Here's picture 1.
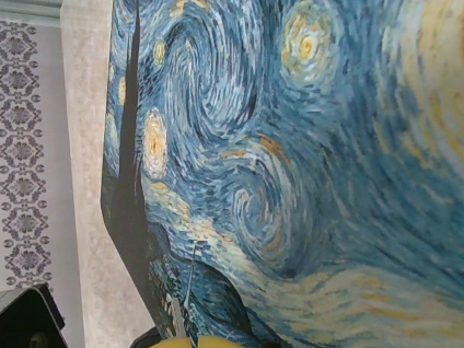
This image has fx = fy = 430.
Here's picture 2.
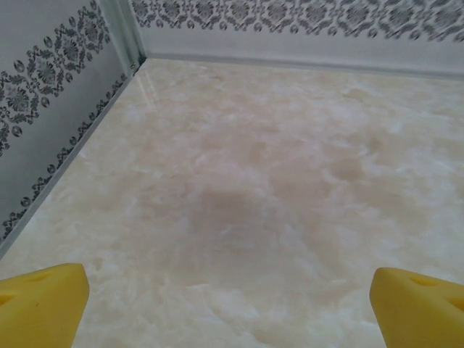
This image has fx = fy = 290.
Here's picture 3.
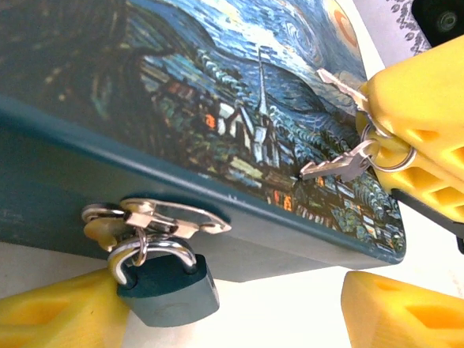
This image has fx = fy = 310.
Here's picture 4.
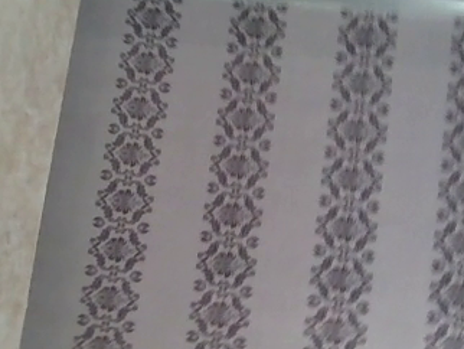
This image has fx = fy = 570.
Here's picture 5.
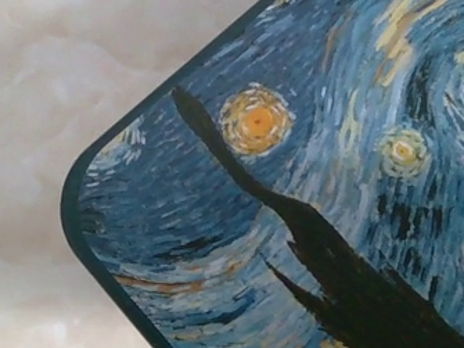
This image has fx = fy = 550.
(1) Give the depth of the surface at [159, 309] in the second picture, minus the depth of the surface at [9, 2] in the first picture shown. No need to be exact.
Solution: -425 millimetres
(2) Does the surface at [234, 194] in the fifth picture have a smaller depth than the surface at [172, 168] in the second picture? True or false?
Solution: true
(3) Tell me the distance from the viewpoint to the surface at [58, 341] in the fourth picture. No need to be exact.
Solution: approx. 642 millimetres
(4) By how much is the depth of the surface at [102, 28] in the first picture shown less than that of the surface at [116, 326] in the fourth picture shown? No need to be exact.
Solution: 182 millimetres
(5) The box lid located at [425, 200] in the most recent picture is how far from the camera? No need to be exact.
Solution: approx. 128 millimetres
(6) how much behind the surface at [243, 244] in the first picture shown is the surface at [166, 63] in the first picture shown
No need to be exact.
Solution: approx. 34 millimetres
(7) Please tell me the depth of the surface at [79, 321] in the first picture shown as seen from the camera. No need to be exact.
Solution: approx. 686 millimetres
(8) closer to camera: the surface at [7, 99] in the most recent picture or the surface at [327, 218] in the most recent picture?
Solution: the surface at [327, 218] in the most recent picture
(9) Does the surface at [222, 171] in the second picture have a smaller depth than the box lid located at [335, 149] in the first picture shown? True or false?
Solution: false
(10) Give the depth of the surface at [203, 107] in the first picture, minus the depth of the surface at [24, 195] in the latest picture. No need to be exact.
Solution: -59 millimetres
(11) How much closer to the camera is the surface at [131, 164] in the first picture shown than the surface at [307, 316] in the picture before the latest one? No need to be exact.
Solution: 489 millimetres
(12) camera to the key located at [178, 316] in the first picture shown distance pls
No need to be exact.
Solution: approx. 130 millimetres
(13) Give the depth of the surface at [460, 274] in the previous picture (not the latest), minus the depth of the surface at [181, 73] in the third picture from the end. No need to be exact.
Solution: 603 millimetres
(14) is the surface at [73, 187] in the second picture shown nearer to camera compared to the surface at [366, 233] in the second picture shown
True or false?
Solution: false
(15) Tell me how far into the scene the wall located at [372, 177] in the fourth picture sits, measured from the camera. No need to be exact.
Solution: approx. 694 millimetres
